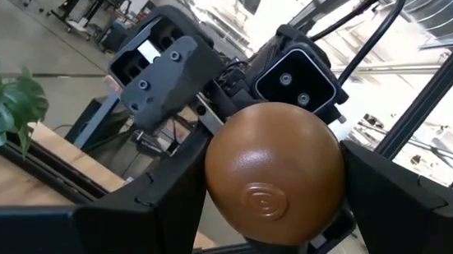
Is the potted plant at pixel (14, 99) positioned less than 0.2m from the arm's fingertips? Reply YES or NO.

NO

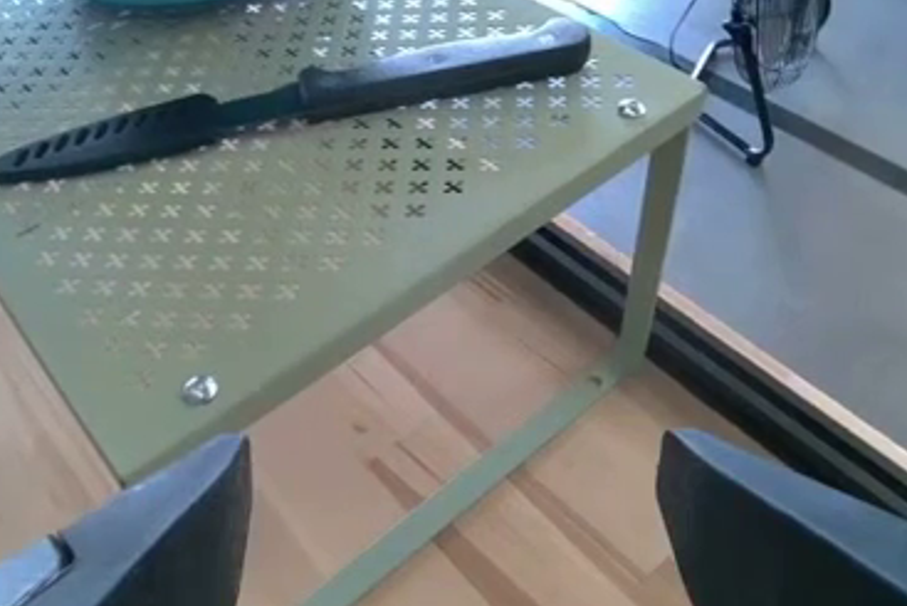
Is the black-handled knife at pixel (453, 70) positioned less than 0.1m from the arm's fingertips? Reply YES or NO.

NO

